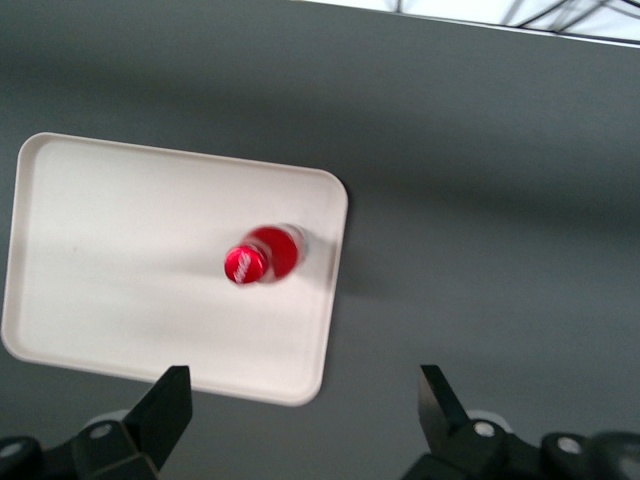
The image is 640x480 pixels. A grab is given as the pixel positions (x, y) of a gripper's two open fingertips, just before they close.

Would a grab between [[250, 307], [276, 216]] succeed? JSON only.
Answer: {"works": true}

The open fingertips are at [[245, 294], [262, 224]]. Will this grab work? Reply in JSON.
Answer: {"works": true}

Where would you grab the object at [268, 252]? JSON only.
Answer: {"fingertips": [[228, 223], [290, 296]]}

